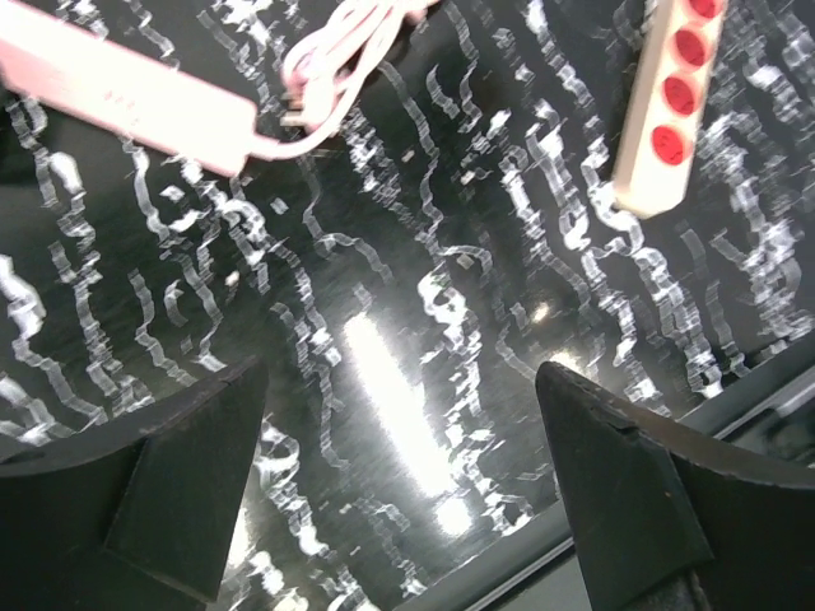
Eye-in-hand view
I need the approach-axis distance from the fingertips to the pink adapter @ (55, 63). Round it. approx. 20 cm
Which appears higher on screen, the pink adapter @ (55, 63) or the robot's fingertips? the pink adapter @ (55, 63)
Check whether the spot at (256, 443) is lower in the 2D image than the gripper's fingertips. yes
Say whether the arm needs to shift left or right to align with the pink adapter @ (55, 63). left
